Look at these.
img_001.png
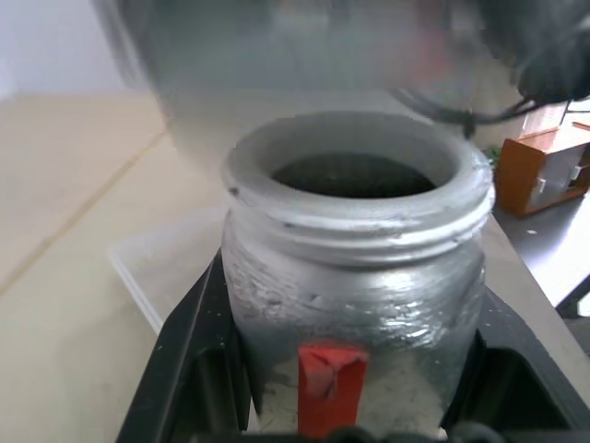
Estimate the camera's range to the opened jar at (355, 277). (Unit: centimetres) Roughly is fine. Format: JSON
{"estimate_cm": 5}

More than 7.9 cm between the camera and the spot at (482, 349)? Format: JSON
{"estimate": false}

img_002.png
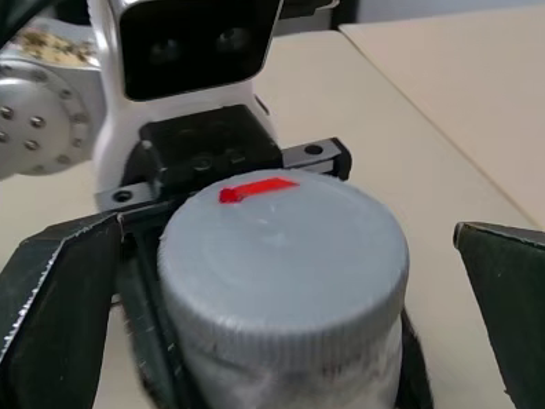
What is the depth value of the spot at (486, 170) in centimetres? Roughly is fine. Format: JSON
{"estimate_cm": 43}

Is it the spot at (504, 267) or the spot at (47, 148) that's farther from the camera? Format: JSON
{"estimate": "spot at (47, 148)"}

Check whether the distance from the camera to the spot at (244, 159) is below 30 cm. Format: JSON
{"estimate": true}

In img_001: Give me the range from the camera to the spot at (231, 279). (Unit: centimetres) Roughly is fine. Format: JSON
{"estimate_cm": 6}

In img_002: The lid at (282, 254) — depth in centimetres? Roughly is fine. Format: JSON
{"estimate_cm": 10}

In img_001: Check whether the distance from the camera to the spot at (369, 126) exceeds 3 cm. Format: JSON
{"estimate": true}

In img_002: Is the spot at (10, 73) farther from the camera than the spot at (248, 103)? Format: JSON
{"estimate": true}

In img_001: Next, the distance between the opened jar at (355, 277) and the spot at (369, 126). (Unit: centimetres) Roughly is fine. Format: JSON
{"estimate_cm": 3}

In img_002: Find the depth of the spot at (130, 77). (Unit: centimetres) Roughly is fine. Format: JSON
{"estimate_cm": 14}

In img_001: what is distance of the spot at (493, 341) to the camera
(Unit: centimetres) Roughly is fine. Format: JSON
{"estimate_cm": 6}

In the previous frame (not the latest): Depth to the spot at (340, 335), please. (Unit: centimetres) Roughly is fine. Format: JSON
{"estimate_cm": 5}

